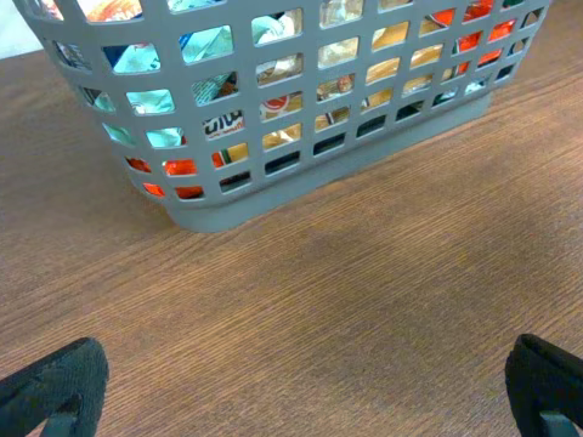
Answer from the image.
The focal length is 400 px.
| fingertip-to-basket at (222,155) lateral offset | 0.05 meters left |
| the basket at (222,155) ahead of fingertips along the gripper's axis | 0.15 meters |
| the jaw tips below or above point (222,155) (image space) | below |
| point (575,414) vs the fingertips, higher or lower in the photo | lower |
